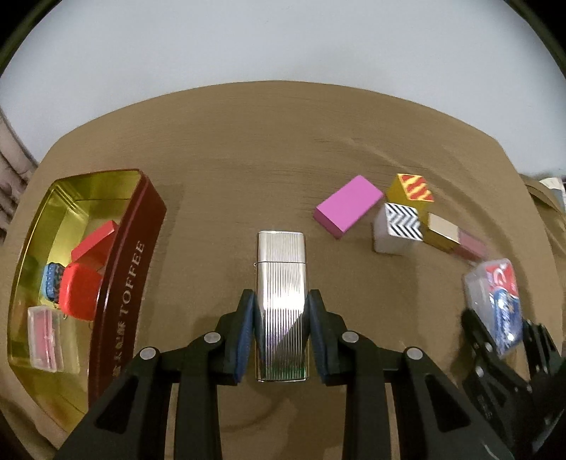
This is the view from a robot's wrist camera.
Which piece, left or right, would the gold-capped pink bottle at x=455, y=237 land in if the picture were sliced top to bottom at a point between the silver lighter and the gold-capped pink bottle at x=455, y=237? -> Right
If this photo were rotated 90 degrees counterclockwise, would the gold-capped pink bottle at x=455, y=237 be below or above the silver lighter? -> Above
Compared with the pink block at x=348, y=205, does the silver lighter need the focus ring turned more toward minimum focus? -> Yes
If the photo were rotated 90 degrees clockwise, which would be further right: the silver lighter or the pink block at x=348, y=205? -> The pink block
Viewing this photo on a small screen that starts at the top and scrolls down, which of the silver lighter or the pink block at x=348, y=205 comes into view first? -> The pink block
